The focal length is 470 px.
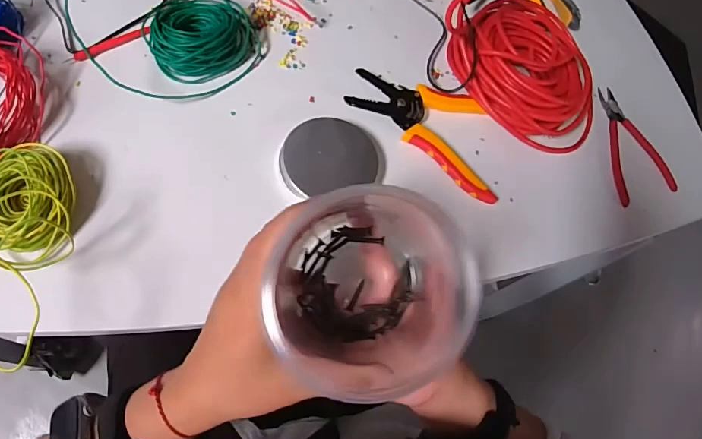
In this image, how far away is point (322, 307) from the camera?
0.30 metres

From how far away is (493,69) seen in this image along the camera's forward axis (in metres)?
0.43

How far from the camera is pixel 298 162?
15.17 inches

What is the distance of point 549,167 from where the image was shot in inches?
17.45

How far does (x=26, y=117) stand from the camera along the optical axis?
0.33 meters

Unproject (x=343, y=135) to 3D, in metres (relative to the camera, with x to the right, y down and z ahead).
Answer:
(-0.006, -0.072, 0.401)

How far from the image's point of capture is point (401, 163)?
40.5 centimetres

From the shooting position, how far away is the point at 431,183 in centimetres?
40.4

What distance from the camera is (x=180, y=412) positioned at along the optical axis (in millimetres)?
238

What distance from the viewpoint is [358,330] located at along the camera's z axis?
307 millimetres

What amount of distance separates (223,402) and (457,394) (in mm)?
173

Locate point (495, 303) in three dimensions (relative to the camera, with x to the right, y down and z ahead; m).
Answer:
(0.345, 0.198, 1.049)

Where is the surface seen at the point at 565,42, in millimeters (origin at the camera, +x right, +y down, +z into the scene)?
(259, -193, 473)
